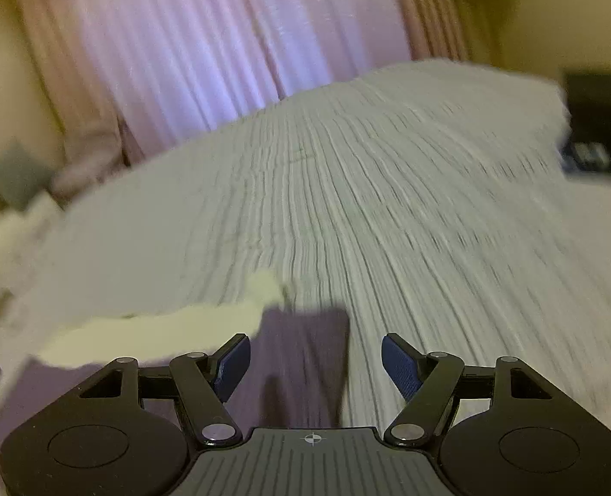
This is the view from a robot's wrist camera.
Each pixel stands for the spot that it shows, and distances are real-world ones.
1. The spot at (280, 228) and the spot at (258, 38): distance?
158.5cm
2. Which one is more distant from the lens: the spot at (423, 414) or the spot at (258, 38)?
the spot at (258, 38)
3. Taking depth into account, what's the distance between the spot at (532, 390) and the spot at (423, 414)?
3.5cm
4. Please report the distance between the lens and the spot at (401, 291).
22.6cm
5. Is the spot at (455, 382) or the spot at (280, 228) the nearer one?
the spot at (455, 382)
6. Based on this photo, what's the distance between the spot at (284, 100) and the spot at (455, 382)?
122.4cm
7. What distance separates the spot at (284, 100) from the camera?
113.7cm
